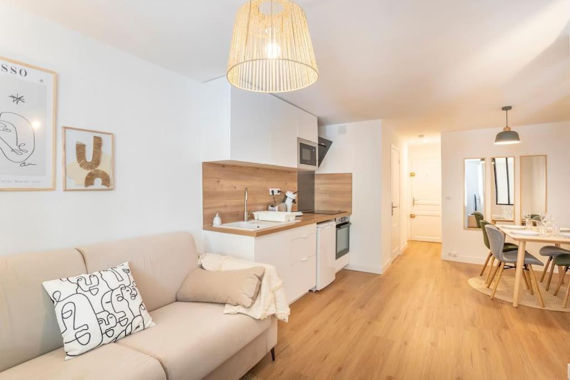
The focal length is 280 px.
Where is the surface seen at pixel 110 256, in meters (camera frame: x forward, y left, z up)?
(1.85, 1.15, -0.44)

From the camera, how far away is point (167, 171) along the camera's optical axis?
2488mm

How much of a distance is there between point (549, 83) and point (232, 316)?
3582 mm

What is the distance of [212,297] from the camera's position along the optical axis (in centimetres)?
192

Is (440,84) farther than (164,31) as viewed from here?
Yes

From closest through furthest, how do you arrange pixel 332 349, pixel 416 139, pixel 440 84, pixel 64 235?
pixel 64 235 → pixel 332 349 → pixel 440 84 → pixel 416 139

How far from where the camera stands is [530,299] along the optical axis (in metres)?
3.24

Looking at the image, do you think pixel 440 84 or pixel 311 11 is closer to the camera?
pixel 311 11

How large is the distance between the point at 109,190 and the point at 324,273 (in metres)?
2.56

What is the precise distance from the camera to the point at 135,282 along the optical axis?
1.87 m

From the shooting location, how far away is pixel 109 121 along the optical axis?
6.86 feet

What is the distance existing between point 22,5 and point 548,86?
14.3ft

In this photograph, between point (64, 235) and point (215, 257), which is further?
point (215, 257)

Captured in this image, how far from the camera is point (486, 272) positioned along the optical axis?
4.28m

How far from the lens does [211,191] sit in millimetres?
2859

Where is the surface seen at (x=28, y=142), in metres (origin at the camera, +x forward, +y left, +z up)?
(1.69, 1.55, 0.28)

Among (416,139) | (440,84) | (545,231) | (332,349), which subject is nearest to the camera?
(332,349)

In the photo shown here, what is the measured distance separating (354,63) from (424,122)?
255cm

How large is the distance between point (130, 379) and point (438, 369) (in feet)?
6.51

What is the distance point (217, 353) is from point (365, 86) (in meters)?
2.61

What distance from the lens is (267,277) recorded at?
2.02 meters

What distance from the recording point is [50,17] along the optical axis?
1.74m

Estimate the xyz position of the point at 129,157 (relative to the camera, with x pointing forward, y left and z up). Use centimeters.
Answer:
(222, 122, 25)
